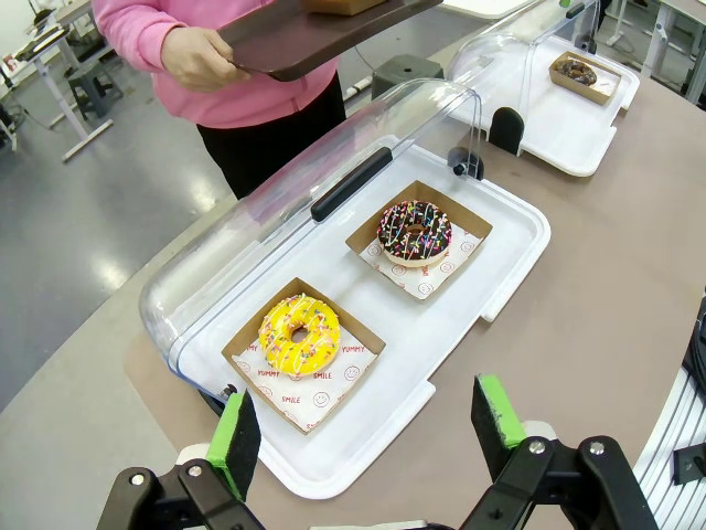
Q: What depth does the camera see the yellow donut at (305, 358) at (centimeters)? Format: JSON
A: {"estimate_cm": 42.2}
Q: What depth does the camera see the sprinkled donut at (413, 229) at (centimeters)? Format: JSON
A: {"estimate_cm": 48.7}
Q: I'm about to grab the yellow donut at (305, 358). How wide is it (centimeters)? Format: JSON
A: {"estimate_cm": 8.9}
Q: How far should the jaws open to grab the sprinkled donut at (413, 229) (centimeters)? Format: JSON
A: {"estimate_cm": 9.0}
